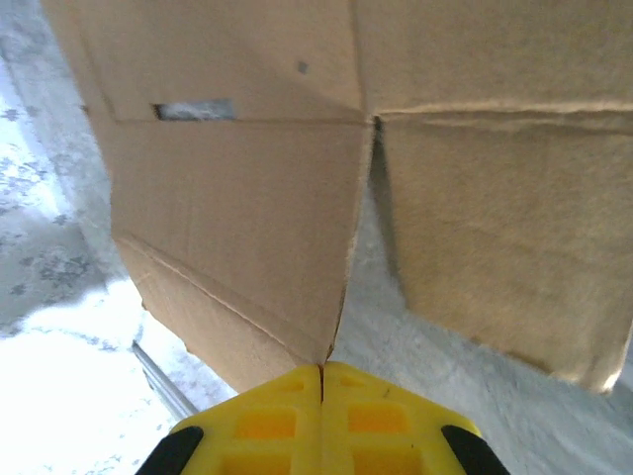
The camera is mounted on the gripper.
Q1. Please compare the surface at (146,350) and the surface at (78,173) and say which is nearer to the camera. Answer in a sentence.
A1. The surface at (78,173) is in front.

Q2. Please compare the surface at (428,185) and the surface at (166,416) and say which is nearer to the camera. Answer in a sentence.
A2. The surface at (428,185) is in front.

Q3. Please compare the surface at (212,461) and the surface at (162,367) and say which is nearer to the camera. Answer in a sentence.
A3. The surface at (212,461) is in front.

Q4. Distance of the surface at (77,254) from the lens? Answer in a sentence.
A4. Its depth is about 45.8 cm.

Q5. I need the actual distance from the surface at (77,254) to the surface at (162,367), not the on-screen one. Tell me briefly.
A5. Around 17.5 cm.

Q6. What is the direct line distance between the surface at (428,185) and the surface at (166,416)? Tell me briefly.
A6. Approximately 64.7 cm.

